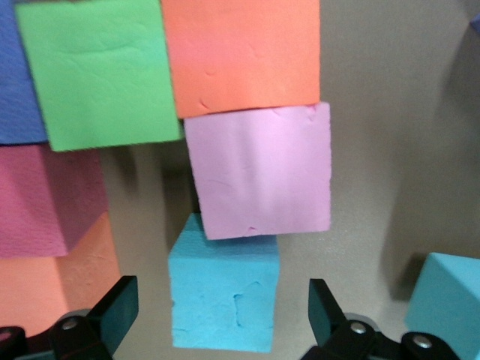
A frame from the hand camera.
What left/right and up/down correction puts the purple block near (262, 161) dead ahead of the jaws, in inches? Right by 0.8 inches; up by 2.9 inches
how much do we translate the arm in the plane normal to the approach direction to target the orange block near (242, 54)
Measure in inches. Right by 0.4 inches; up by 4.6 inches
How far off is the light blue foam cube near (223, 280) from the hand's fingertips, in inches? 0.9 inches
